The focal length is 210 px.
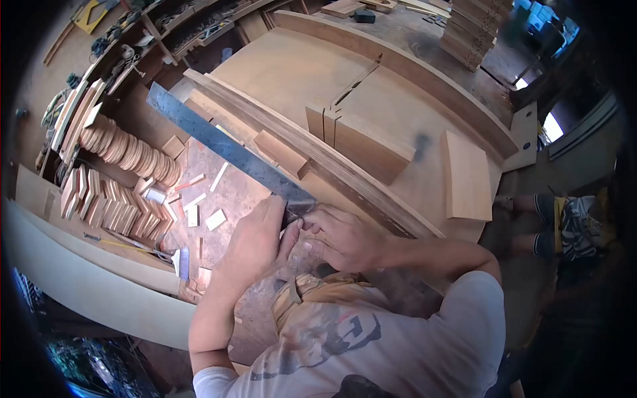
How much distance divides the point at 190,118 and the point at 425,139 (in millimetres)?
629

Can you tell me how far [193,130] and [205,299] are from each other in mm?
238

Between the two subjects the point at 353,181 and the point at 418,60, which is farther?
the point at 418,60

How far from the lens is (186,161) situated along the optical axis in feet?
5.089

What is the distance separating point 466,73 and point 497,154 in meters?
0.646

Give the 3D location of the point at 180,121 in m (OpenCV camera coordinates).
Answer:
(-0.151, -0.081, 0.175)

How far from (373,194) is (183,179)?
175.9 centimetres

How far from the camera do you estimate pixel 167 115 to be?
0.168m

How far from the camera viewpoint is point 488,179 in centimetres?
49.7

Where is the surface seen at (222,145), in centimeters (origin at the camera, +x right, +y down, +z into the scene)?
(-10.5, -5.4, 20.3)

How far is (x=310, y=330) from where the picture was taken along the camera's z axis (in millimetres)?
286

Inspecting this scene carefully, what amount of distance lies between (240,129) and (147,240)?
1540mm

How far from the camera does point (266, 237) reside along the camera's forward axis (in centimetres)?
23.4

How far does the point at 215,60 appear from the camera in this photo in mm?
1592

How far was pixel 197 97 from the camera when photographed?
650 millimetres

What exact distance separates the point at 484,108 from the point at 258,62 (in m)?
0.882

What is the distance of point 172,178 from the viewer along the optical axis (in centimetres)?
149.0

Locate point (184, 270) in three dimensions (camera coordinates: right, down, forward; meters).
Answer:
(-1.105, 0.620, 1.335)

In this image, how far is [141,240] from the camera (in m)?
1.208
